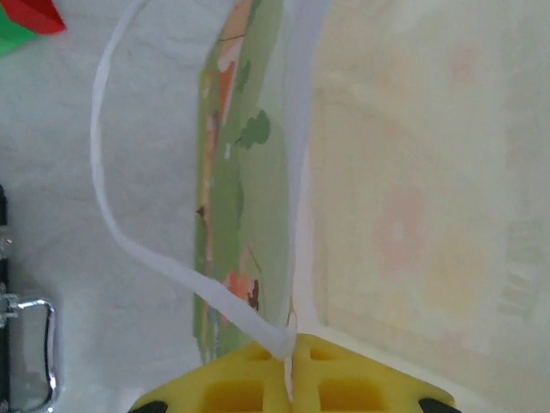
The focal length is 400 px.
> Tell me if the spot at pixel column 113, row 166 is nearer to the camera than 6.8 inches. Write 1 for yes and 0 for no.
0
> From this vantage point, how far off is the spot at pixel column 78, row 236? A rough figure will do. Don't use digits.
Fourteen inches.
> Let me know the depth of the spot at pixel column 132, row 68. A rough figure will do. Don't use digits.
Fifteen inches.
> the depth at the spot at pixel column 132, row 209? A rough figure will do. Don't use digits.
Fifteen inches.
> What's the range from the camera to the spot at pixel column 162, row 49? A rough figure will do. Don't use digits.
Fifteen inches.
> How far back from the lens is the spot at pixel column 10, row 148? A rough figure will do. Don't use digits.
Fourteen inches.
